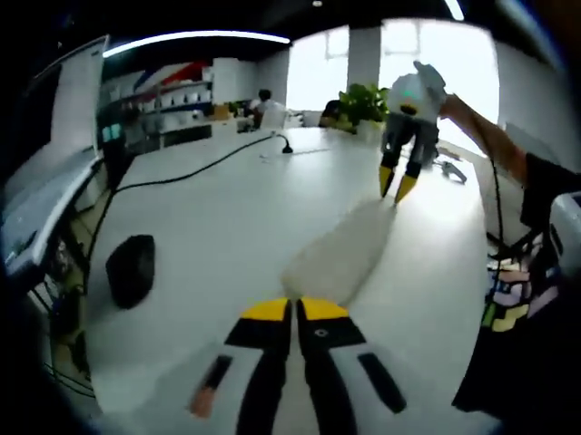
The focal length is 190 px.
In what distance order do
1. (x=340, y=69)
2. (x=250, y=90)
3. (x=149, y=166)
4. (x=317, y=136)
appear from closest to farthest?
(x=149, y=166), (x=317, y=136), (x=340, y=69), (x=250, y=90)

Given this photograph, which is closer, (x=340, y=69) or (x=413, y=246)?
(x=413, y=246)

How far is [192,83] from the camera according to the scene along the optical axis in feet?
10.036

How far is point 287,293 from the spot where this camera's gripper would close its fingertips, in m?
0.041

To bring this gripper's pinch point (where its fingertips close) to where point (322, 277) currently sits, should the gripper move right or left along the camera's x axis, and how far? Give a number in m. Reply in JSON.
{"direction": "right", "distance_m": 0.029}

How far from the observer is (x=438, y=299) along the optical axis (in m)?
0.144

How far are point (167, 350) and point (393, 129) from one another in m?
0.366

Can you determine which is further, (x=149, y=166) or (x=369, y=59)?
(x=369, y=59)

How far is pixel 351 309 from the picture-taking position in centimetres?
14.7

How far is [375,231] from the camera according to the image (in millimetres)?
245

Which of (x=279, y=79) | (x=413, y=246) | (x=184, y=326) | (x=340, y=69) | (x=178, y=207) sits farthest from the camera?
(x=279, y=79)

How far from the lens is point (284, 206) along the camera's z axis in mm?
298

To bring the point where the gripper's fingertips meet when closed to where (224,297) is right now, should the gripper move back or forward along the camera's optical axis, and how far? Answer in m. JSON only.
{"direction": "forward", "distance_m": 0.027}

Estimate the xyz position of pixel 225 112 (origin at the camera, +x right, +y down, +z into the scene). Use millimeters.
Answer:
(-1008, -1466, 2318)

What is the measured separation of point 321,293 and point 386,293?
0.216 ft

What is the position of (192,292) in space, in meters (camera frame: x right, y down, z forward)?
(-0.098, 0.074, 0.150)

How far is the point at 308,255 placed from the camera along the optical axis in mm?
204

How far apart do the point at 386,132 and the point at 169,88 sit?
469.4cm

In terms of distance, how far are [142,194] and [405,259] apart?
500mm

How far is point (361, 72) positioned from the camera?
6.914 feet

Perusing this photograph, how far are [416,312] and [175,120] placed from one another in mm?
3109

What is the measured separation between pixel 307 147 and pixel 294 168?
0.263 metres

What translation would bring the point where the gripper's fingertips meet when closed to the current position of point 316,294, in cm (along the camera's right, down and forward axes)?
(2.1, 2.0, 3.4)

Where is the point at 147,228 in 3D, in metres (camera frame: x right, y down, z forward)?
(-0.225, 0.021, 0.223)

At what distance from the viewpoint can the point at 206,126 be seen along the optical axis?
2370mm

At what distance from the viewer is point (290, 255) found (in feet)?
0.675

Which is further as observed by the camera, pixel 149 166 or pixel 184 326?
pixel 149 166
